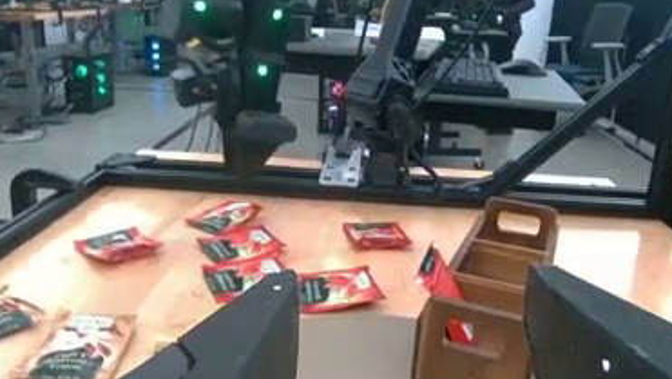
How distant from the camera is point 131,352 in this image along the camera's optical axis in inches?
17.06

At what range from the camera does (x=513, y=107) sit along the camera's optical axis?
115.6 cm

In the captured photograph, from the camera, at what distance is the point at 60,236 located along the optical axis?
0.62 m

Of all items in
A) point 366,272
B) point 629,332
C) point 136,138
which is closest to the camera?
point 629,332

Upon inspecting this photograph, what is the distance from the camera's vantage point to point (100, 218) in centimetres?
67.0

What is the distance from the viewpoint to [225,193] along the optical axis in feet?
2.52

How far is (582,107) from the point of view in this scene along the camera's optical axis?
0.72 m

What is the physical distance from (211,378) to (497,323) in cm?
33.3

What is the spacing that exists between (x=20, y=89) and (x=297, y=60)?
3.90 meters

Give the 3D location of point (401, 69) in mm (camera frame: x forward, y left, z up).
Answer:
(726, -82, 149)

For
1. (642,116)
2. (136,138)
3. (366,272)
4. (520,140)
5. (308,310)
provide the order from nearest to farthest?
1. (308,310)
2. (366,272)
3. (642,116)
4. (520,140)
5. (136,138)

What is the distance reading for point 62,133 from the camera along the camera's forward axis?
410.5cm

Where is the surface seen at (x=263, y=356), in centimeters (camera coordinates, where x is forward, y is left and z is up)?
(7.9, 1.0, -2.2)

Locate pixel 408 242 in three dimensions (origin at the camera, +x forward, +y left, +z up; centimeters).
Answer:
(63.4, -7.9, -5.7)

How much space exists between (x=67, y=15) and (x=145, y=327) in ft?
14.55

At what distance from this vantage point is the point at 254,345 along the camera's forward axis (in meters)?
0.07

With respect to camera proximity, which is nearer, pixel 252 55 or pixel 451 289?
pixel 451 289

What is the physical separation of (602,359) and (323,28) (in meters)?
1.48

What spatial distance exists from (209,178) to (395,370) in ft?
1.42

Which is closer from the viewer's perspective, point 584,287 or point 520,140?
point 584,287

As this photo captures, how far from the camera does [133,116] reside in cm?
459.9

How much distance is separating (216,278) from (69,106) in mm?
4646

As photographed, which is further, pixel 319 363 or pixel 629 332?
pixel 319 363
